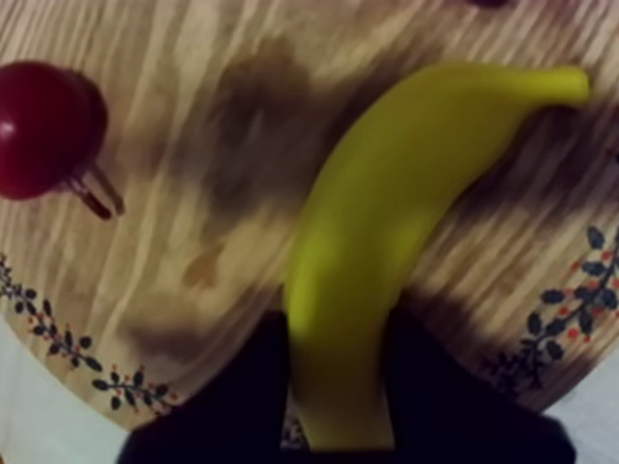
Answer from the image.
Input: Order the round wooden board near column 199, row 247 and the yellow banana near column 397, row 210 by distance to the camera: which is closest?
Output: The yellow banana.
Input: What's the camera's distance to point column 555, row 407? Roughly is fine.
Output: Roughly 16 cm.
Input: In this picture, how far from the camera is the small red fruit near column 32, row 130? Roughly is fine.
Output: Roughly 14 cm.
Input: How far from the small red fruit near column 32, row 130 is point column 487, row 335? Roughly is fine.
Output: Roughly 17 cm.
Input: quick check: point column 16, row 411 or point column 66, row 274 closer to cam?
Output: Point column 66, row 274.
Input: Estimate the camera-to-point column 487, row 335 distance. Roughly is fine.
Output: Roughly 15 cm.
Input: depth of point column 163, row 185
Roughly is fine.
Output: Roughly 17 cm.
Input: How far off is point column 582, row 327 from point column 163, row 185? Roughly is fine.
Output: Roughly 16 cm.
